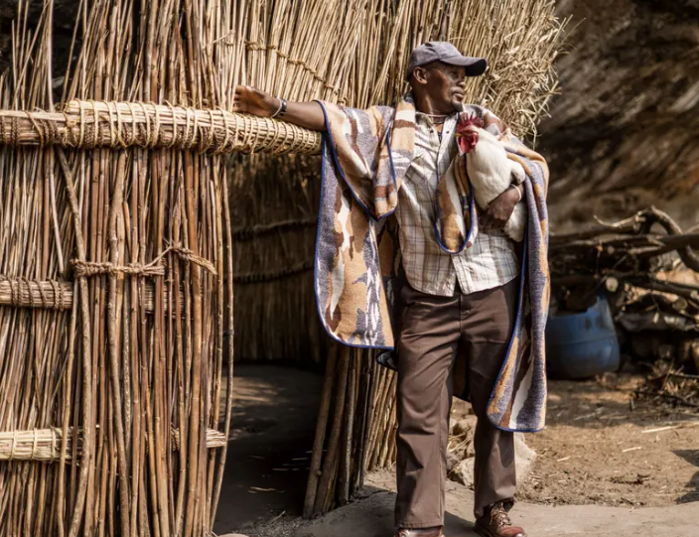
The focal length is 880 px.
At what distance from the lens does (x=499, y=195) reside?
291cm

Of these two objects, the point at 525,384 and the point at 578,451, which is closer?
the point at 525,384

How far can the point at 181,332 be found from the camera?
9.01ft

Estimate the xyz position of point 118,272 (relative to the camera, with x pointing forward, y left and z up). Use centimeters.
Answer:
(263, 69, -1)

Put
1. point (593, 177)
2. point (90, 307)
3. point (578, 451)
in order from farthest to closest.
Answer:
point (593, 177), point (578, 451), point (90, 307)

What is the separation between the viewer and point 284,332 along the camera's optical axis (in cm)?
645

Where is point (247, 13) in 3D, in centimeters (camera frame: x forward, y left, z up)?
(291, 34, 84)

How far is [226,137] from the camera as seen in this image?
9.02 feet

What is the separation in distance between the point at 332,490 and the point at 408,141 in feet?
4.62

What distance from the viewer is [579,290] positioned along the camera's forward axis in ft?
19.8

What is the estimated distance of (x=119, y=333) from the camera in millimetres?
2660

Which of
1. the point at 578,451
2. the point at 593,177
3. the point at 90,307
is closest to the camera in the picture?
the point at 90,307

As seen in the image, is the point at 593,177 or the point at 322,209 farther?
the point at 593,177

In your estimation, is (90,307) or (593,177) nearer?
(90,307)

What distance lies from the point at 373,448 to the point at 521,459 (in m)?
0.80

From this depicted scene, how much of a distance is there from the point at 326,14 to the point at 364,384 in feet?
4.58

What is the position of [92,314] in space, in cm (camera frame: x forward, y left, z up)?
(262, 77, -14)

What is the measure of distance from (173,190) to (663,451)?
287cm

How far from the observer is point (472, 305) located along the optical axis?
3.00 meters

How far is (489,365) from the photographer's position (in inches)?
120

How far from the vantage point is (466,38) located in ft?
11.7

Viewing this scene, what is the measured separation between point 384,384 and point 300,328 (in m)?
2.81

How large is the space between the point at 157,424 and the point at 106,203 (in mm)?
687
